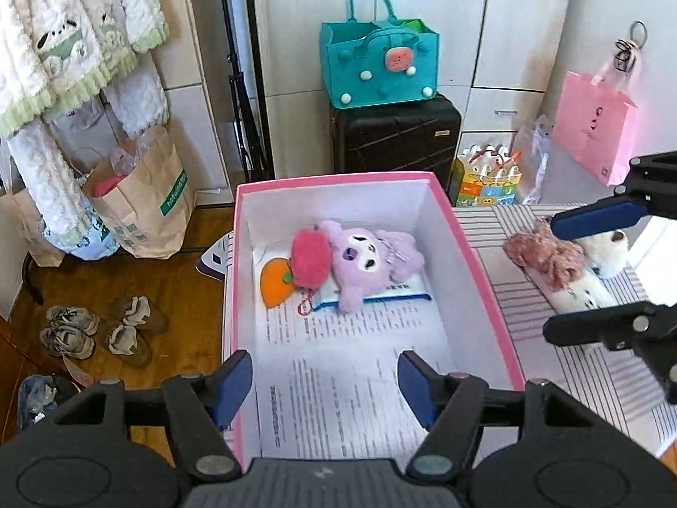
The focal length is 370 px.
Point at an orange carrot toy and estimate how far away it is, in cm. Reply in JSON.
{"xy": [275, 282], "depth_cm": 37.5}
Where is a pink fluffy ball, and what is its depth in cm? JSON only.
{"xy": [310, 259], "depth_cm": 35.9}
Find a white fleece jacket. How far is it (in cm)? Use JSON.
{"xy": [67, 40], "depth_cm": 49.5}
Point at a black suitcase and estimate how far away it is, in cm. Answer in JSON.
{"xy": [393, 134], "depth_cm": 91.7}
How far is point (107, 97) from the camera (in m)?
0.858
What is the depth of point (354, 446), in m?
0.305
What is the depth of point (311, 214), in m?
0.398
